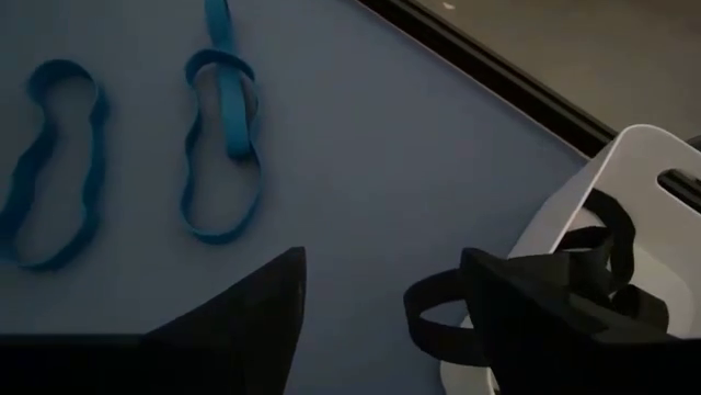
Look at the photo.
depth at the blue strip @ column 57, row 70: 25.7 cm
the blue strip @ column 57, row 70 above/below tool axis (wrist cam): up: 5.3 cm
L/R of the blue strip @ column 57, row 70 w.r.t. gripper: left
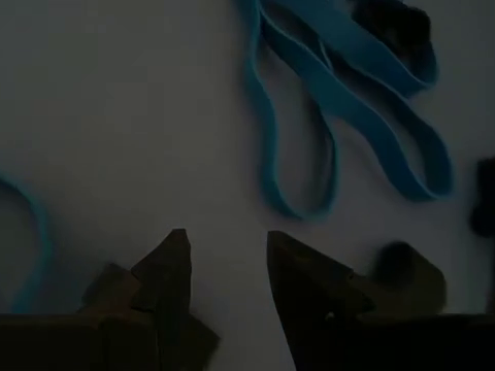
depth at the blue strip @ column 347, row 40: 18.2 cm
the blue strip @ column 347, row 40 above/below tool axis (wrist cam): up: 7.0 cm
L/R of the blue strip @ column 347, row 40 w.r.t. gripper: right
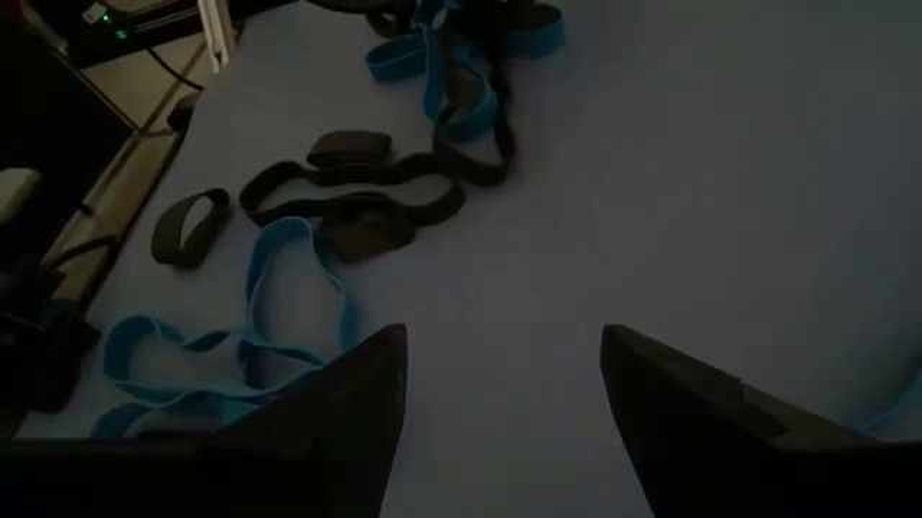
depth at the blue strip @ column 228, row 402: 19.9 cm
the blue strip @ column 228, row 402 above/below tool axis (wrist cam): down: 7.0 cm
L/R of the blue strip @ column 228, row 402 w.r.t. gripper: left
